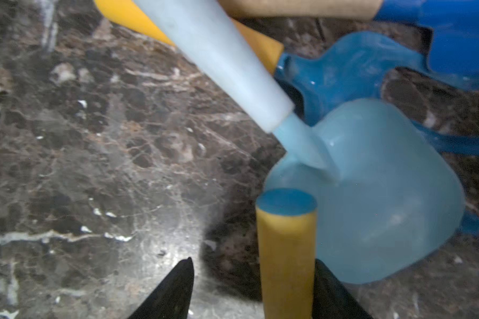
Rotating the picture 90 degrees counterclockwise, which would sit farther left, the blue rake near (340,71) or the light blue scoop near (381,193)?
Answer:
the blue rake
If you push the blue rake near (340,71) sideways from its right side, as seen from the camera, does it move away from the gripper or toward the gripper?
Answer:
toward the gripper
